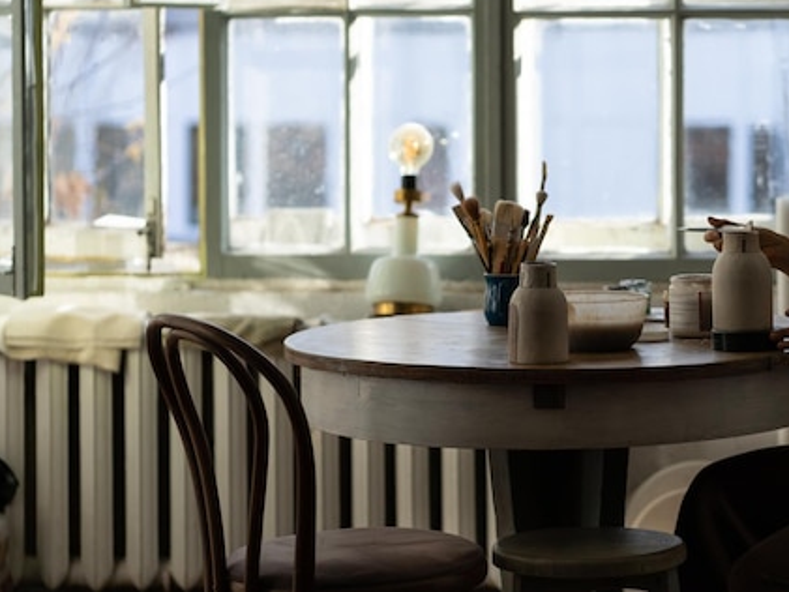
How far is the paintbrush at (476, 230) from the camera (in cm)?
493.3
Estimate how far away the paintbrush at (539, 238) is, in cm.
493.0
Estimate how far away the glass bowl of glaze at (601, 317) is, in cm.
419.6
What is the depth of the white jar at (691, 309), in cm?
447.2
